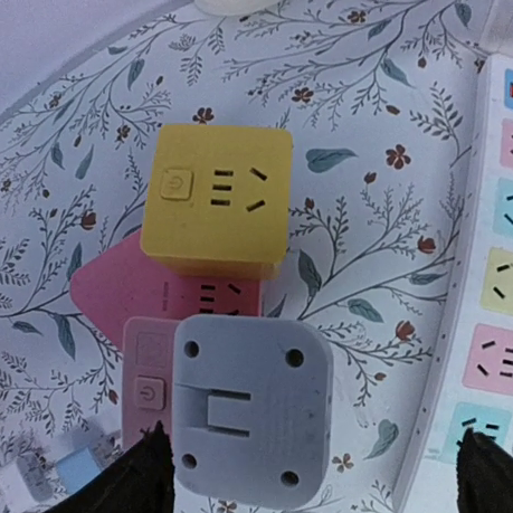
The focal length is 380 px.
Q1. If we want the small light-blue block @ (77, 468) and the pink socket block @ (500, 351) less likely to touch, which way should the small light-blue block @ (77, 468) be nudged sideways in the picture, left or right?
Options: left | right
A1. left

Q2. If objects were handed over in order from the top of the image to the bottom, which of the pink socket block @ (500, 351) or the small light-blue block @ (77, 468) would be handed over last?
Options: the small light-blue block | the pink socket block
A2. the small light-blue block

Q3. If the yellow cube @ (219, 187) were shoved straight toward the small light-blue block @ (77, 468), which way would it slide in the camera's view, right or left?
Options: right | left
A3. left

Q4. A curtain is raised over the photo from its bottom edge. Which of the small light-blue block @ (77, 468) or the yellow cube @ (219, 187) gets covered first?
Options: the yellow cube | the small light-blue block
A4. the small light-blue block

